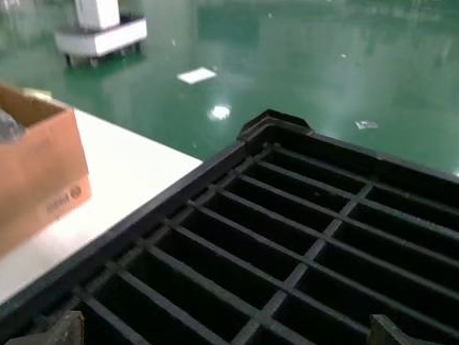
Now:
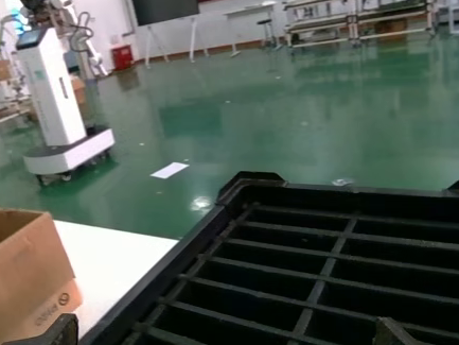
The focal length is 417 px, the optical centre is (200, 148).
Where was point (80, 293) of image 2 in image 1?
[90, 188]
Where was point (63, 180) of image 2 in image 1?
[90, 65]
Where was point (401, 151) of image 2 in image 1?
[435, 106]
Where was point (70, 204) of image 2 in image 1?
[93, 91]
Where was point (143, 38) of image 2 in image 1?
out of view
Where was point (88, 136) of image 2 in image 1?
[121, 23]
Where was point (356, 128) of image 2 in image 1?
[396, 72]
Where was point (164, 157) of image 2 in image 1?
[194, 60]
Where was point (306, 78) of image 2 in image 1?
[359, 5]
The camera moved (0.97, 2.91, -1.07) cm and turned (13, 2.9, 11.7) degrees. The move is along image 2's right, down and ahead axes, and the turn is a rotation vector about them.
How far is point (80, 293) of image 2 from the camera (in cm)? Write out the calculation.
Same point in image 1: (90, 188)
Lens distortion: small
Corrected for the turn = (90, 188) rotated by (-13, -2.9, -11.7) degrees = (82, 314)
Parallax in y = 314 - 293 = 21 px
Pixels from centre = 314 - 148 = 166 px
Depth = (focal length * move down - pixels from centre * move ahead) / parallax = (417 * 2.91 - 166 * (-1.07)) / 21 = (1213.47 - (-177.62)) / 21 = 1391.09 / 21 = 66.2 cm
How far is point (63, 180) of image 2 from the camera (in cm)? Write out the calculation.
Same point in image 1: (90, 65)
Lens distortion: small
Corrected for the turn = (90, 65) rotated by (-13, -2.9, -11.7) degrees = (64, 186)
Parallax in y = 186 - 180 = 6 px, too small to triangulate
Depth by eye ~ 345.7 cm
